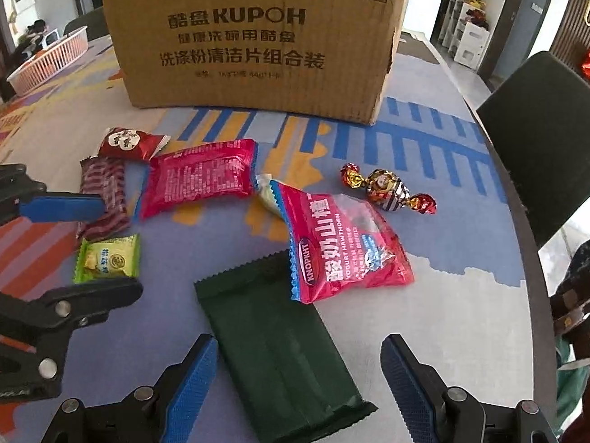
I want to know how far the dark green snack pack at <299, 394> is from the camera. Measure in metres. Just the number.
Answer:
0.106
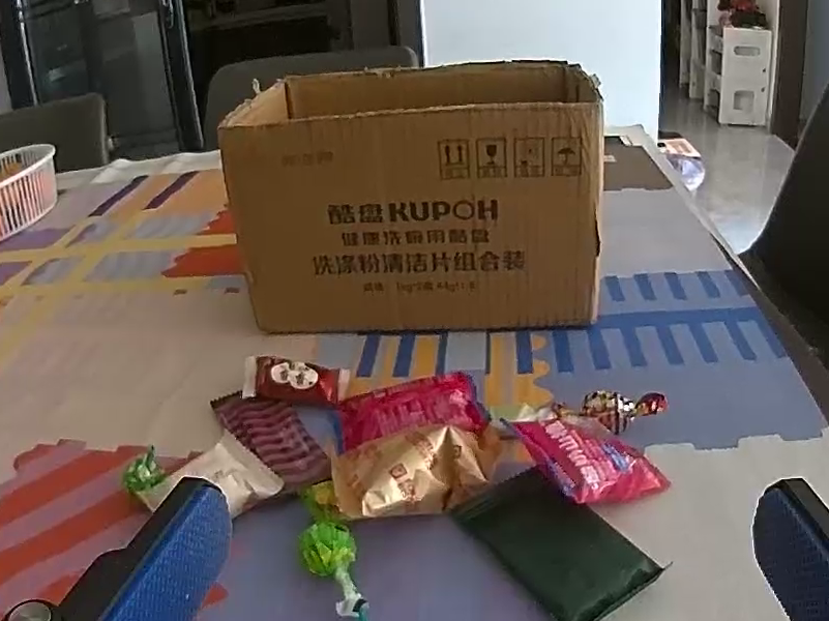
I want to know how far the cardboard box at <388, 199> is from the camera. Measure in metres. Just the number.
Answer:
0.376
